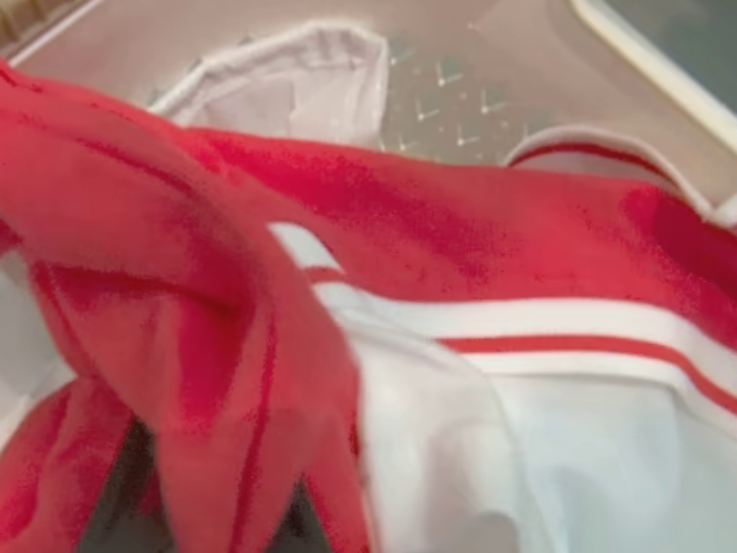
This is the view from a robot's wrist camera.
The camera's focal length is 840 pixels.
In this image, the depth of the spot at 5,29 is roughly 15.0 cm.
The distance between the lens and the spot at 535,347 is 16.8 cm.
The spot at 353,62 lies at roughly 21.1 cm from the camera.
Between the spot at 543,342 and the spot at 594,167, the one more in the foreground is the spot at 543,342.
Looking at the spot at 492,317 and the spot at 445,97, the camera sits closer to the spot at 492,317.
